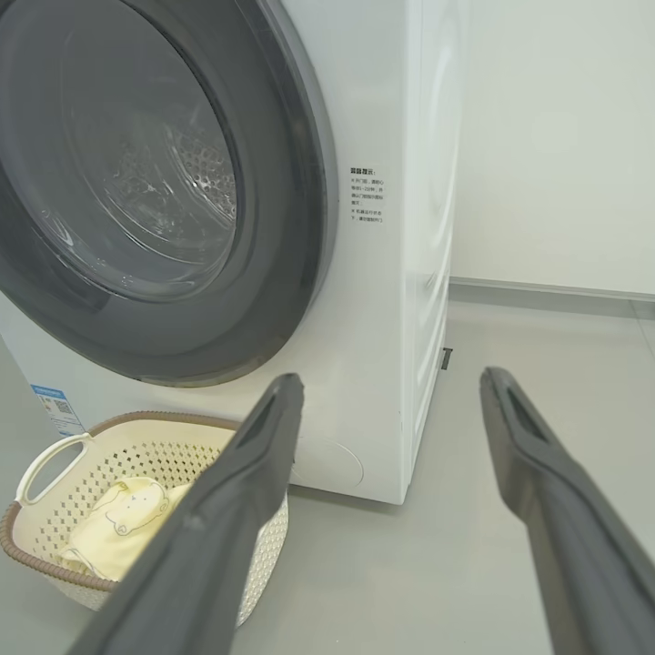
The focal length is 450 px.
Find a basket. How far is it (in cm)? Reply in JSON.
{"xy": [162, 447], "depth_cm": 60.8}
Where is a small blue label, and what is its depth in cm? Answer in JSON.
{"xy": [56, 406], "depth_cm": 66.7}
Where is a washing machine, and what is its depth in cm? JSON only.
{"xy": [186, 151], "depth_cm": 46.1}
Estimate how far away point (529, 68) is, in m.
0.854
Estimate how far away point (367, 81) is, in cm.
34.2
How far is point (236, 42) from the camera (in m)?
0.321
